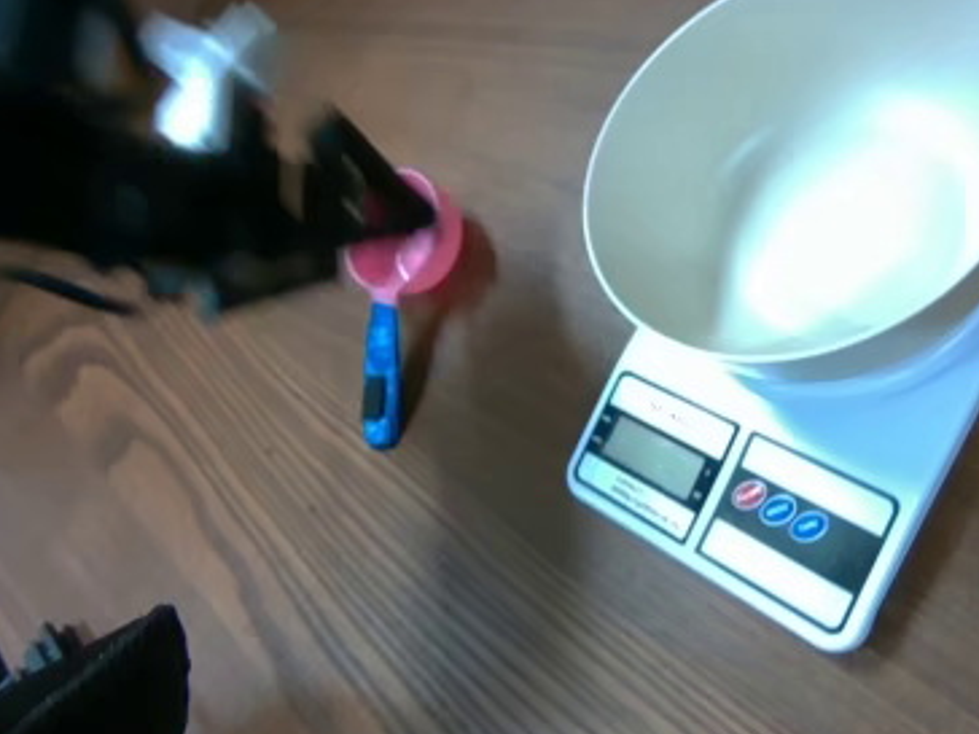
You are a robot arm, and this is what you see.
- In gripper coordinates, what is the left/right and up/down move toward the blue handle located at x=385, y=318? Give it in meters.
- 0.133 m to the left, then 0.123 m down
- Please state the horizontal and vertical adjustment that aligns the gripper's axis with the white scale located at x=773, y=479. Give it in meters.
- 0.062 m to the right, then 0.122 m down
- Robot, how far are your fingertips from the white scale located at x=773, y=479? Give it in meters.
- 0.261 m
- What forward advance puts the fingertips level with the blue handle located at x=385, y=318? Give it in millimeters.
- 389 mm
